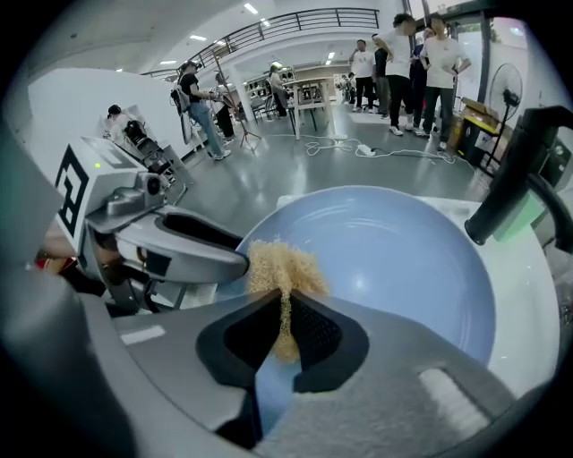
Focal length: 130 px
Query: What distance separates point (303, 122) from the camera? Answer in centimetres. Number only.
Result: 218
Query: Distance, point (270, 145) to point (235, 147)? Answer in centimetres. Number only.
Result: 91
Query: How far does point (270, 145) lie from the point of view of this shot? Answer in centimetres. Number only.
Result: 180
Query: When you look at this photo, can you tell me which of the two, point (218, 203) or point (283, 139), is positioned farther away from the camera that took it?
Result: point (283, 139)
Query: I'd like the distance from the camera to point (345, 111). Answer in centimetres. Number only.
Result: 236
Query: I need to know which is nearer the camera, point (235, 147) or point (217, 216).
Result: point (217, 216)
